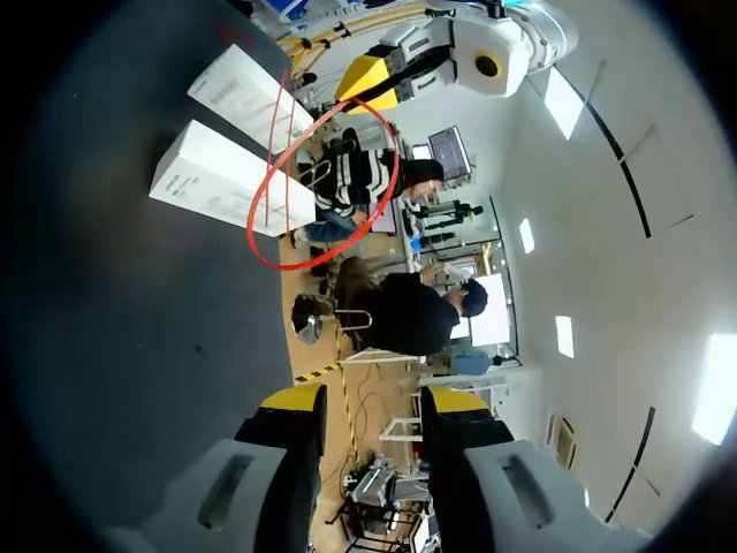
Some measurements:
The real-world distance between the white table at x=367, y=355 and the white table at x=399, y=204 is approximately 1411 mm.
